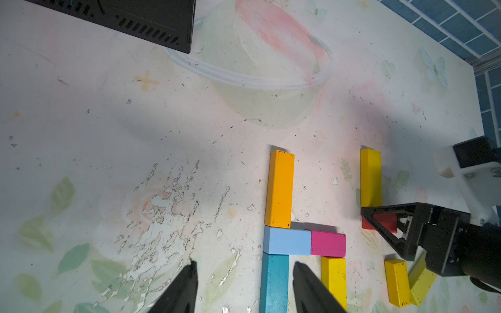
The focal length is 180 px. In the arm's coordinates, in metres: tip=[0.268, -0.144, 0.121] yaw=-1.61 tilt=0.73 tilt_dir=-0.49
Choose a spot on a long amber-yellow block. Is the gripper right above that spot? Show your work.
Long amber-yellow block: pixel (279, 197)
Spot straight below the gripper: (209, 228)
Offset right in the image ≈ 0.081 m
Offset up in the image ≈ 0.032 m
Image right, in the arm's axes = (cos(yaw), sin(yaw)) = (cos(-1.61), sin(-1.61)) = (-0.039, -0.999)
Image up, in the arm's axes = (-sin(yaw), cos(yaw)) = (0.999, -0.039)
Move = offset right × image right + offset up × image up = 0.081 × (-0.039, -0.999) + 0.032 × (0.999, -0.039) = (0.029, -0.082) m
Target = tip + move = (0.268, -0.144) + (0.029, -0.082) = (0.297, -0.226) m
Length of the move = √(0.029² + (-0.082)²) = 0.087 m
Lined up (within 0.02 m)? 0.087 ≥ 0.02, so no
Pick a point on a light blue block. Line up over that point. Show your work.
Light blue block: pixel (287, 241)
Spot straight below the gripper: (209, 228)
Offset right in the image ≈ 0.091 m
Offset up in the image ≈ -0.017 m
Image right, in the arm's axes = (cos(yaw), sin(yaw)) = (cos(-1.61), sin(-1.61)) = (-0.039, -0.999)
Image up, in the arm's axes = (-sin(yaw), cos(yaw)) = (0.999, -0.039)
Move = offset right × image right + offset up × image up = 0.091 × (-0.039, -0.999) + (-0.017) × (0.999, -0.039) = (-0.021, -0.090) m
Target = tip + move = (0.268, -0.144) + (-0.021, -0.090) = (0.247, -0.234) m
Length of the move = √((-0.021)² + (-0.090)²) = 0.092 m
Lined up before the move (within 0.02 m)? 0.092 ≥ 0.02, so no
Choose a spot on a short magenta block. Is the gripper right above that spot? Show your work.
Short magenta block: pixel (327, 242)
Spot straight below the gripper: (209, 228)
Offset right in the image ≈ 0.153 m
Offset up in the image ≈ -0.024 m
Image right, in the arm's axes = (cos(yaw), sin(yaw)) = (cos(-1.61), sin(-1.61)) = (-0.039, -0.999)
Image up, in the arm's axes = (-sin(yaw), cos(yaw)) = (0.999, -0.039)
Move = offset right × image right + offset up × image up = 0.153 × (-0.039, -0.999) + (-0.024) × (0.999, -0.039) = (-0.030, -0.152) m
Target = tip + move = (0.268, -0.144) + (-0.030, -0.152) = (0.238, -0.296) m
Length of the move = √((-0.030)² + (-0.152)²) = 0.155 m
Lined up (within 0.02 m)? 0.155 ≥ 0.02, so no
